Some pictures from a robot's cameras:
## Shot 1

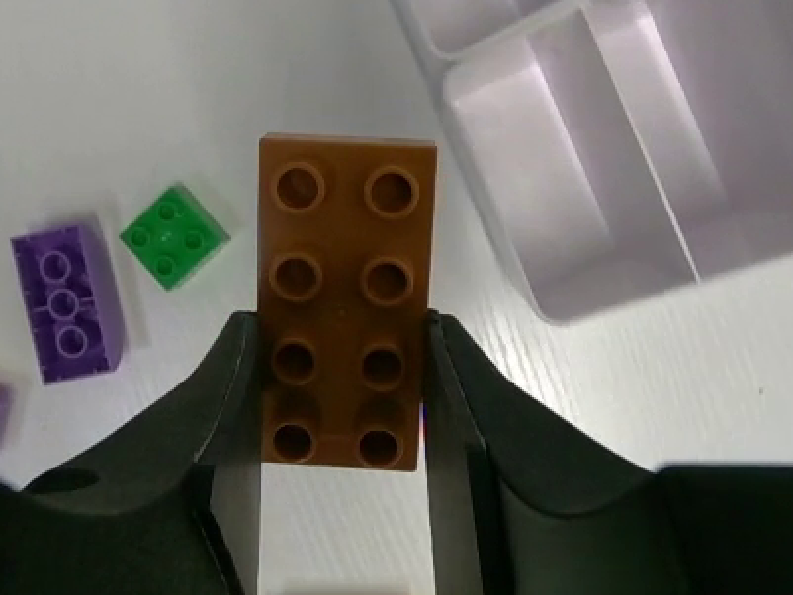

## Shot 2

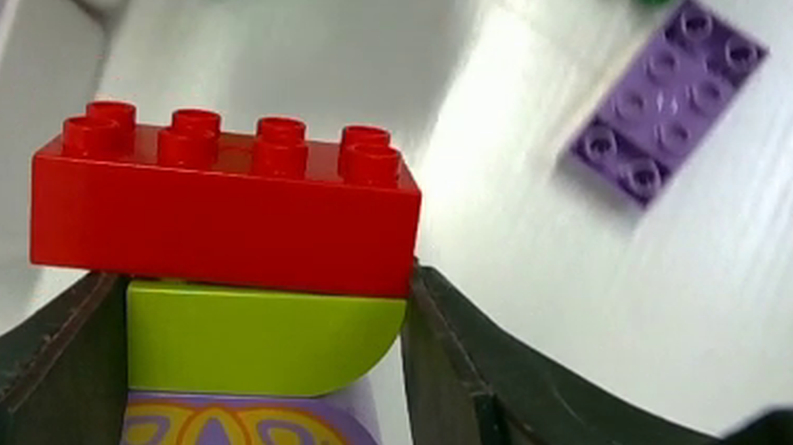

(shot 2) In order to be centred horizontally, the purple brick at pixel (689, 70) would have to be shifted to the left.
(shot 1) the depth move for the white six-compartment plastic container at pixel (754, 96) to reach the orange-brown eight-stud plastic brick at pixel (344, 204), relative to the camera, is closer
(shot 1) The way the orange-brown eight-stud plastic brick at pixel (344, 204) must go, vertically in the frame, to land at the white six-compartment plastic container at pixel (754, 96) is up.
